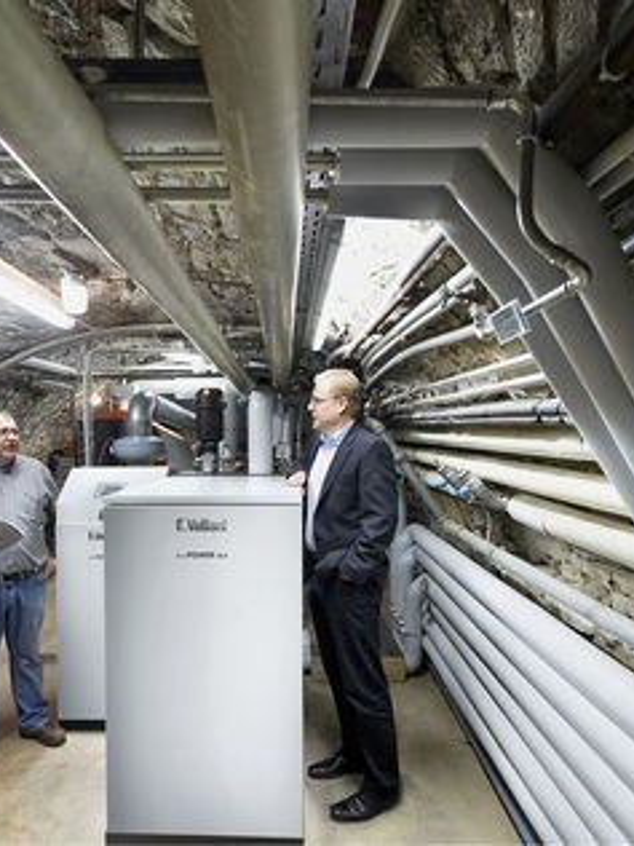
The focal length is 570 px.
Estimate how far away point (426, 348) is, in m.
1.874
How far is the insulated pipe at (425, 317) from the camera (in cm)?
162.1
